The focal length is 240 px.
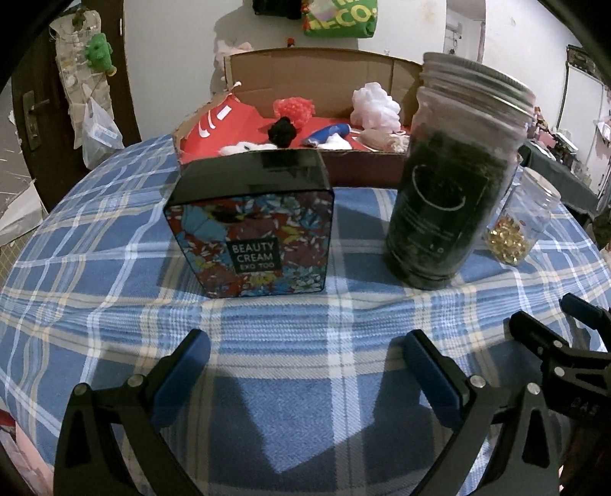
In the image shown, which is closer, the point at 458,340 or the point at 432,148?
the point at 432,148

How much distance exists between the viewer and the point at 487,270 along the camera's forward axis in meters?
0.140

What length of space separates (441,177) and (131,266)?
20.0 cm

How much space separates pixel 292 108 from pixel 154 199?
21.1 centimetres

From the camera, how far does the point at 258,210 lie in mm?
86

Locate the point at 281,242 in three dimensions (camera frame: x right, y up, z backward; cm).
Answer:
(-1.1, 1.0, -9.9)

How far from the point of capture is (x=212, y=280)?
0.114 m

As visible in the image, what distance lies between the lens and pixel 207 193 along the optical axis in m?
0.081

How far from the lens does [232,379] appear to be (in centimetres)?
9.6

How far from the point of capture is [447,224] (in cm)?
9.6

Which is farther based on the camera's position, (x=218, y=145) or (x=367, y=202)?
(x=218, y=145)

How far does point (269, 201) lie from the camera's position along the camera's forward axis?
8.3cm

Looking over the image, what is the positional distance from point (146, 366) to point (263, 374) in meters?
0.065

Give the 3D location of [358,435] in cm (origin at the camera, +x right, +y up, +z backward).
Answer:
(2.3, -7.4, -8.0)

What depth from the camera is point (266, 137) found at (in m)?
0.288

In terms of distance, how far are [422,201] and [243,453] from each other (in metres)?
0.140

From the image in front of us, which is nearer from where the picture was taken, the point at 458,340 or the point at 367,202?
the point at 458,340
